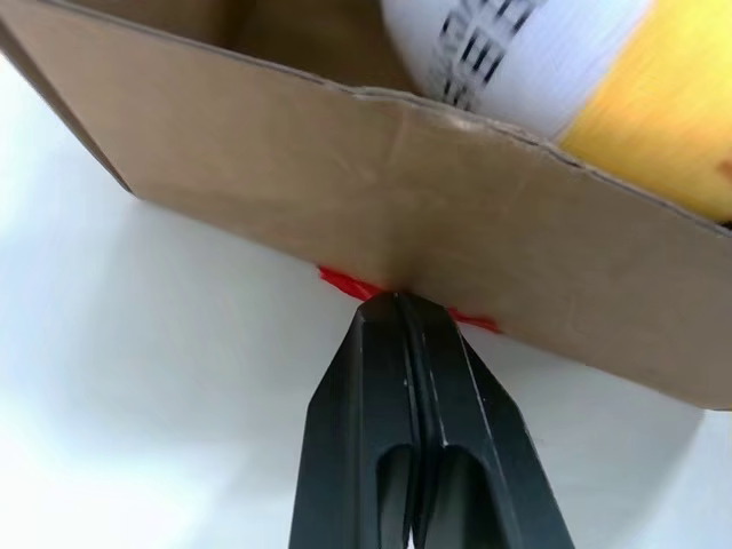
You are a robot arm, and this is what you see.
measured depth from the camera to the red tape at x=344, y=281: 10.1 cm
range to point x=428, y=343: 6.8 cm
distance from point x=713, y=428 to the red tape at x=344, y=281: 9.6 cm
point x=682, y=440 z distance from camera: 10.7 cm
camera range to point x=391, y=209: 6.5 cm
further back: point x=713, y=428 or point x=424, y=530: point x=713, y=428
